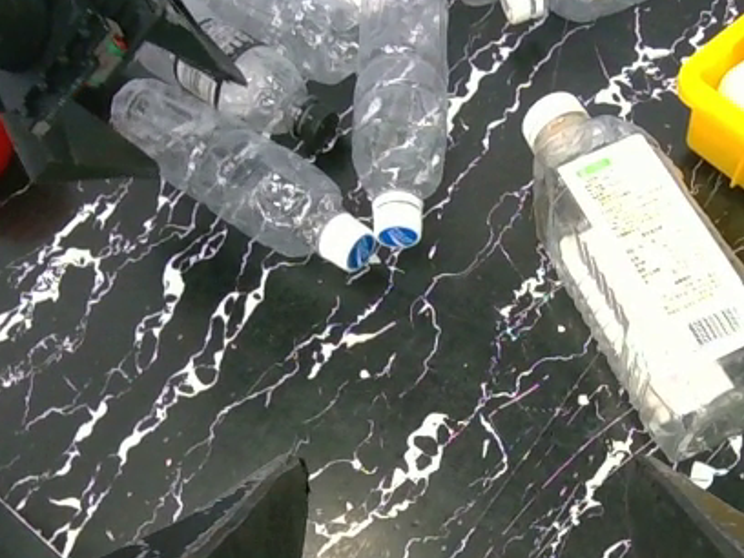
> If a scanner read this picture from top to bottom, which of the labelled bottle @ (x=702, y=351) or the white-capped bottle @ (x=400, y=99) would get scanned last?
The labelled bottle
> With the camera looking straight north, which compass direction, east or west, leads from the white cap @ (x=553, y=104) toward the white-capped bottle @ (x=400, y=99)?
West
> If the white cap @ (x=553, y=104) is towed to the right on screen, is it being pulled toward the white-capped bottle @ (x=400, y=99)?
No
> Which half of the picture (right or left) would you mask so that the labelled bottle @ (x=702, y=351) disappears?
Right
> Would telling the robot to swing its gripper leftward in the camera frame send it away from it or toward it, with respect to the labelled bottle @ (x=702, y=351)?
Away from it
